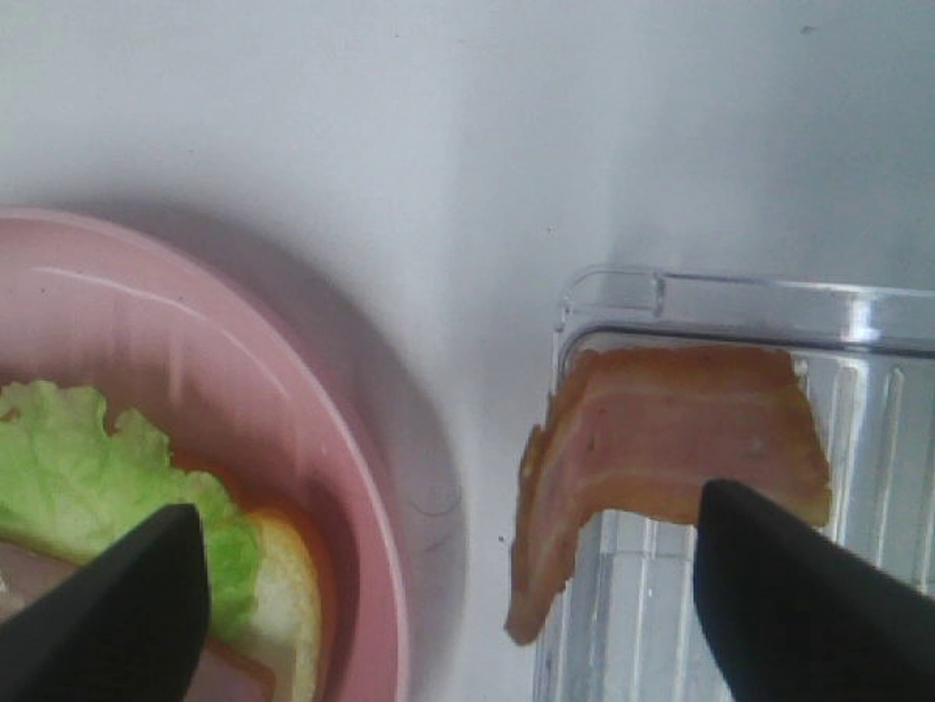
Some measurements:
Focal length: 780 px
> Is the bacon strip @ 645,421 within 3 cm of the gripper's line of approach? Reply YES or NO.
NO.
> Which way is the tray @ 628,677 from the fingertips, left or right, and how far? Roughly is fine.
Right 5 cm.
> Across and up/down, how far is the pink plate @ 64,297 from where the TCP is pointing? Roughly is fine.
Left 10 cm, up 1 cm.
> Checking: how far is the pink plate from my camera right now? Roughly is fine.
22 cm.
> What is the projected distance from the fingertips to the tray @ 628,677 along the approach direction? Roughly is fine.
7 cm.
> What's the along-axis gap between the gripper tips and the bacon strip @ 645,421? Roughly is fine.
8 cm.
